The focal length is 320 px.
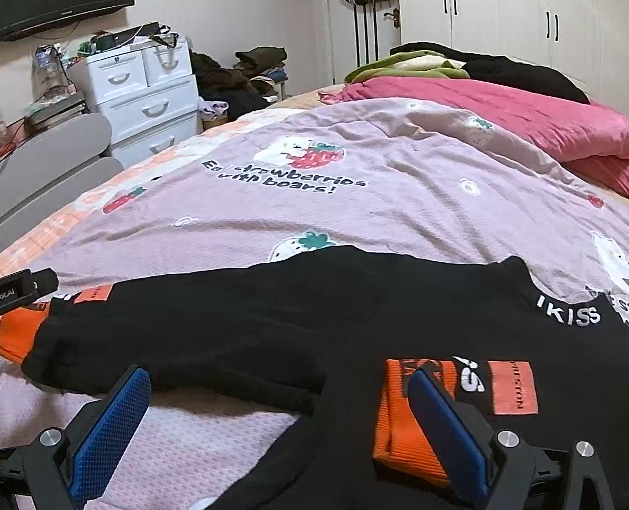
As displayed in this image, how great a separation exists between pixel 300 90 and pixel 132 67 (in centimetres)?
200.2

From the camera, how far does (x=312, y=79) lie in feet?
9.511

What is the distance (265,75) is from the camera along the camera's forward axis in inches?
74.60

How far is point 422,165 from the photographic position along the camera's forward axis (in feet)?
1.512

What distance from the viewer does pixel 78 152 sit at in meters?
0.897

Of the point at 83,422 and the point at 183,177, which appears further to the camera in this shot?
the point at 183,177

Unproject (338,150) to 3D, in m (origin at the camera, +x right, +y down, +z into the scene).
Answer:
(0.044, -0.177, 0.523)

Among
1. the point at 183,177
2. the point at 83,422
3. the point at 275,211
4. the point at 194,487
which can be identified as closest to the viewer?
the point at 83,422

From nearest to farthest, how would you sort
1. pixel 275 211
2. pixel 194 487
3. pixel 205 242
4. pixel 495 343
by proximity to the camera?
pixel 194 487
pixel 495 343
pixel 205 242
pixel 275 211

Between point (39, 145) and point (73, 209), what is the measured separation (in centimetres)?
67.4

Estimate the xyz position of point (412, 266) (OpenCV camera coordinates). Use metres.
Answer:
(0.089, 0.009, 0.280)

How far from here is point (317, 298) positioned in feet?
0.803

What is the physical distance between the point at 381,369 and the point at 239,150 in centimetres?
47.5

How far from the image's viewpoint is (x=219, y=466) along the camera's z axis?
149mm

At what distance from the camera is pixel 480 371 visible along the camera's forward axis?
7.77 inches

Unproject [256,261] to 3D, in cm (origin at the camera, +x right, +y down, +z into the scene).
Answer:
(-5.6, 0.6, 30.2)

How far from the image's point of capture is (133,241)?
0.335m

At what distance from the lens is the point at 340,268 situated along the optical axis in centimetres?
26.7

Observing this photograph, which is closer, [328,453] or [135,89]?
[328,453]

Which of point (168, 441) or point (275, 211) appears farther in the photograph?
point (275, 211)

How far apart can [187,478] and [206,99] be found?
168.3cm

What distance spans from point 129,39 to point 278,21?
1625 mm

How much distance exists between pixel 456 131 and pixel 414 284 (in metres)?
0.426
